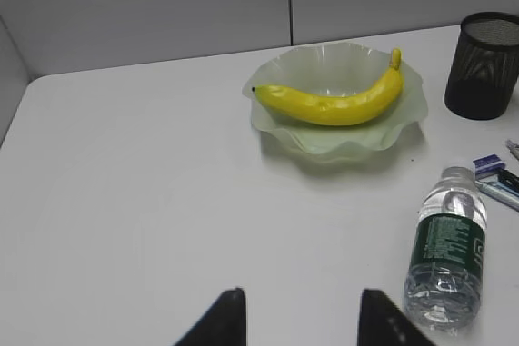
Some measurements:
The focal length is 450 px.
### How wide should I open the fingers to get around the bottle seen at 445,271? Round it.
About 6 centimetres.

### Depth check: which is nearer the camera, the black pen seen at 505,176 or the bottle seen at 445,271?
The bottle.

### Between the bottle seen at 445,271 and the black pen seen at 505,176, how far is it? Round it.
About 19 centimetres.

